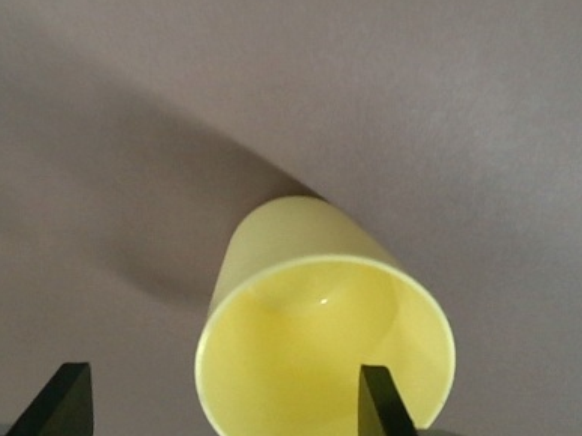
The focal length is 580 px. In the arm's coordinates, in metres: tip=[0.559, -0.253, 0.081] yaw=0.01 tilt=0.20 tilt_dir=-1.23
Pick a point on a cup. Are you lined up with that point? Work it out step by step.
Cup: pixel (313, 302)
Going straight down, the gripper lands at: (223, 366)
Offset right in the image ~ 0.040 m
Offset up in the image ~ -0.012 m (measured parallel to the ground, though from here the point appears above the landing spot)
Image right, in the arm's axes = (cos(yaw), sin(yaw)) = (cos(0.01), sin(0.01)) = (1.000, 0.010)
Image up, in the arm's axes = (-sin(yaw), cos(yaw)) = (-0.010, 1.000)
Move = offset right * image right + offset up * image up = 0.040 * (1.000, 0.010) + (-0.012) * (-0.010, 1.000) = (0.040, -0.012) m
Target = tip + move = (0.559, -0.253) + (0.040, -0.012) = (0.599, -0.265) m
Distance to move = sqrt(0.040**2 + (-0.012)**2) = 0.042 m
Lined up (within 0.02 m)? 0.042 >= 0.02, so no
